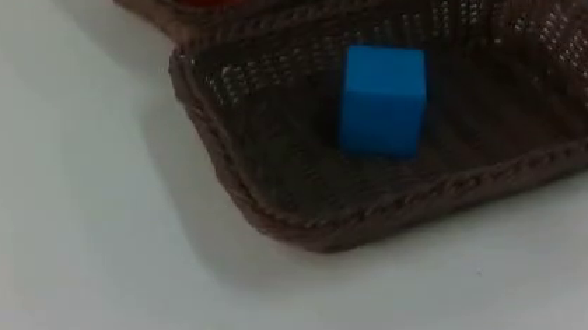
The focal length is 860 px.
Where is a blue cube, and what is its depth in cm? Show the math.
Location: (384, 99)
Opposite edges: (378, 155), (387, 47)
Apparent size = √((387 - 378)² + (155 - 47)²) = 108 px
True size ≈ 7.0 cm
Depth = focal length × true size / apparent size = 860 × 7.0 / 108 = 55.7 cm
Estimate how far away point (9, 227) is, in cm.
54.8
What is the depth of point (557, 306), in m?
0.491
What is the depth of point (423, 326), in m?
0.484
